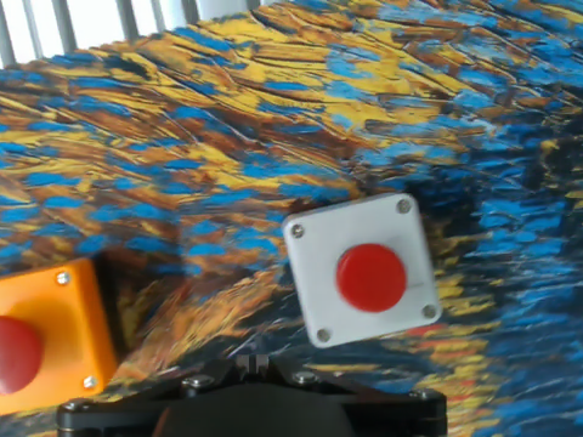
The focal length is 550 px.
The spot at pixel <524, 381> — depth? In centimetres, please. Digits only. 37.3
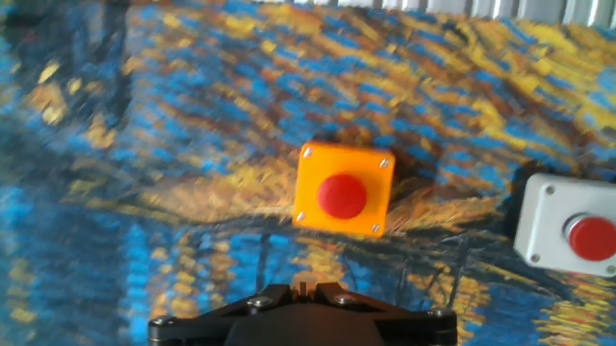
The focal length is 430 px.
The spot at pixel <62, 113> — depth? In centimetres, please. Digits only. 44.8
